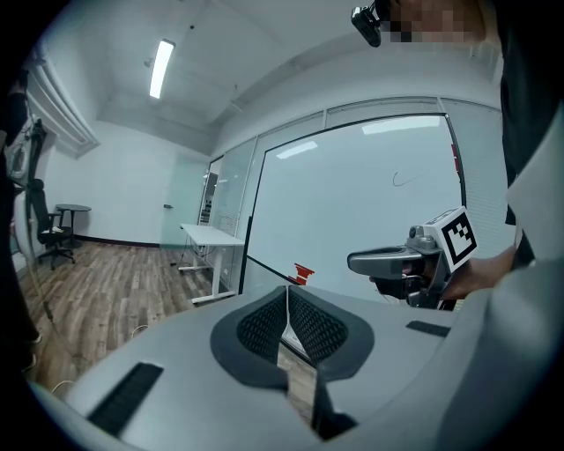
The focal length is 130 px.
[INFO] point (269, 110)-point (303, 253) closer to camera: point (303, 253)
[INFO] point (162, 187)-point (265, 119) closer to camera: point (265, 119)
[INFO] point (174, 202)-point (401, 282) closer to camera: point (401, 282)
[INFO] point (228, 196) depth value: 209 centimetres
[INFO] point-to-point distance point (228, 196)–point (265, 119): 138 centimetres
